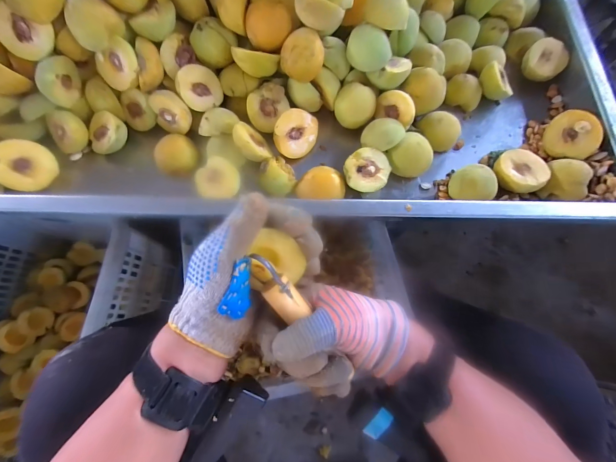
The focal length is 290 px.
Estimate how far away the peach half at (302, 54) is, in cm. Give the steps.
Opposite edges: (303, 27), (303, 82)
True size ≈ 7.2 cm
Size in the image = 82 - 27 = 55 px
Depth = focal length * true size / size in the image = 290 * 7.2 / 55 = 38.0 cm
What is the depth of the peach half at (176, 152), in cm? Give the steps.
Opposite edges: (153, 154), (198, 154)
True size ≈ 6.3 cm
Size in the image = 198 - 153 = 45 px
Depth = focal length * true size / size in the image = 290 * 6.3 / 45 = 40.6 cm
